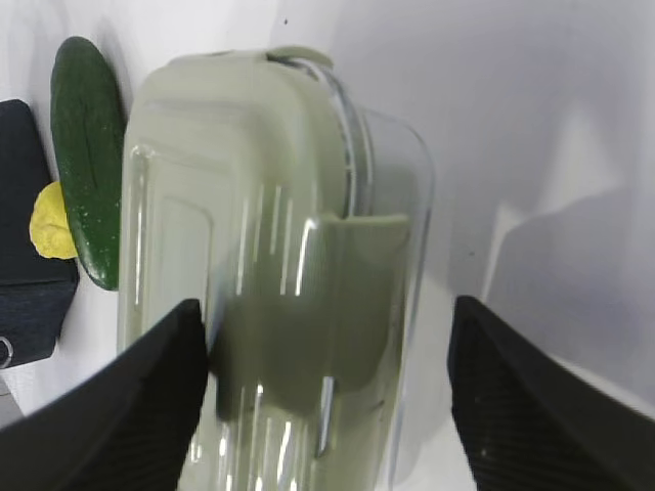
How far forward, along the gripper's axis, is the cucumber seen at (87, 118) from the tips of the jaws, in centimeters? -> 20.3 centimeters
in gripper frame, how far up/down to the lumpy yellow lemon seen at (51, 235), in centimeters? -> down 6.9 centimeters
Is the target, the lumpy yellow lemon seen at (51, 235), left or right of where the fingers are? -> left
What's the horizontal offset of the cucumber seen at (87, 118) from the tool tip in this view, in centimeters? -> left 13.6 centimeters
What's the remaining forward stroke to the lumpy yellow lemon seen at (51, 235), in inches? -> 8.1 inches
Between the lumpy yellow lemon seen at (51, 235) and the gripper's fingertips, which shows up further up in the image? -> the lumpy yellow lemon seen at (51, 235)
